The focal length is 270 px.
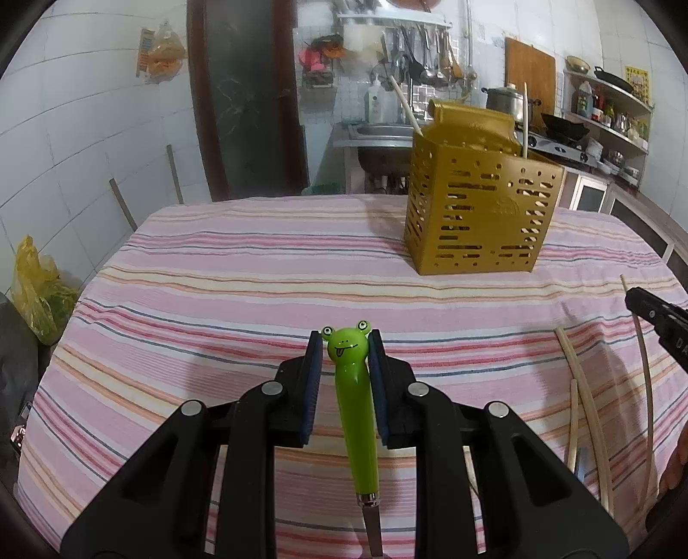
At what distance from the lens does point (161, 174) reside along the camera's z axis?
4.133 feet

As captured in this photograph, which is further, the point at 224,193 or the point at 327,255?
the point at 224,193

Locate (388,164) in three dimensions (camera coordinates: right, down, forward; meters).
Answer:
(0.176, -0.434, 0.979)

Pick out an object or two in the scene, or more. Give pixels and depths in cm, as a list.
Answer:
- striped tabletop (258, 267): 27.0 cm
- gold perforated utensil holder (482, 207): 21.3 cm
- green frog-headed utensil (354, 413): 10.2 cm

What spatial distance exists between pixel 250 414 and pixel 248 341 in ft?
0.48

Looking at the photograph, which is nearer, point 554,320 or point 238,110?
point 554,320

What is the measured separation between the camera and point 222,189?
1520 millimetres

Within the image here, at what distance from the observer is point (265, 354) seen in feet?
0.62

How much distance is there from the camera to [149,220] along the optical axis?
377mm

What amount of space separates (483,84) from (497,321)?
1571 millimetres

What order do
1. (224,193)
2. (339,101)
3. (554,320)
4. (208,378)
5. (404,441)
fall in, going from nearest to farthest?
(404,441), (208,378), (554,320), (339,101), (224,193)

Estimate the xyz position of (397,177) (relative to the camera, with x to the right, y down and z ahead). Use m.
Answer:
(0.223, -0.399, 1.032)

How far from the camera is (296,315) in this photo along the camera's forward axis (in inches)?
8.61

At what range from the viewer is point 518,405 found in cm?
14.2

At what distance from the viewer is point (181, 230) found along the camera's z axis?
340 millimetres

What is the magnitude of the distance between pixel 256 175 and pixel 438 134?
1476 mm

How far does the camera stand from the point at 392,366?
8.8 cm

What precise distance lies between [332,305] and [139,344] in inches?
7.31
